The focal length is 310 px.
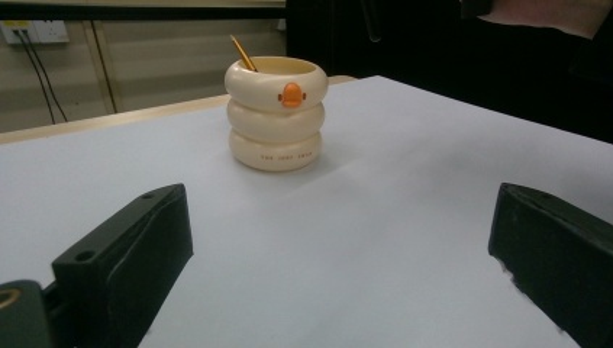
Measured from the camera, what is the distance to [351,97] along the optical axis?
553mm

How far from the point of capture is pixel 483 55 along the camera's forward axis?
0.934 m

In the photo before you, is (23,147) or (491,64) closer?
(23,147)

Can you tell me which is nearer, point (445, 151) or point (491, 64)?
point (445, 151)

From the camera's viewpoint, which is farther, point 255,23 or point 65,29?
point 255,23

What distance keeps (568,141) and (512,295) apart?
367 millimetres

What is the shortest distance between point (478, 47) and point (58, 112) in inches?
60.94

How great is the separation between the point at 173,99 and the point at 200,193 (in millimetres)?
1435

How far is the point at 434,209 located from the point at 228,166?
208mm

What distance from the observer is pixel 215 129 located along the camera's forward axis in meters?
0.402

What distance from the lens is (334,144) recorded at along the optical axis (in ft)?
1.283

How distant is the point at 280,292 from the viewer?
201 mm

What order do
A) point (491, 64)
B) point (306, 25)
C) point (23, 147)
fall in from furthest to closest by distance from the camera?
point (306, 25) → point (491, 64) → point (23, 147)

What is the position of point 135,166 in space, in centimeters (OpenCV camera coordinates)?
(-17.4, -0.8, 31.7)

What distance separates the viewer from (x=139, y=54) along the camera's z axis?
136.8 centimetres

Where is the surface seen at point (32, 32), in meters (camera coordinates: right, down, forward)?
(-0.962, -0.497, 1.094)

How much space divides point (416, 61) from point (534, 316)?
1097mm

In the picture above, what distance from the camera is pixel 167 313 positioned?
182 millimetres

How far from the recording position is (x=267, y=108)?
284 mm

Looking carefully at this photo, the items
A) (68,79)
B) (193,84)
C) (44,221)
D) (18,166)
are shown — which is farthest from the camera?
(193,84)

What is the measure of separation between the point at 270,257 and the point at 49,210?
185 millimetres

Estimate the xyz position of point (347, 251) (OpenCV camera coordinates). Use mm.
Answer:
(30, 58, 236)

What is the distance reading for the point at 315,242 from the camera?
9.50 inches
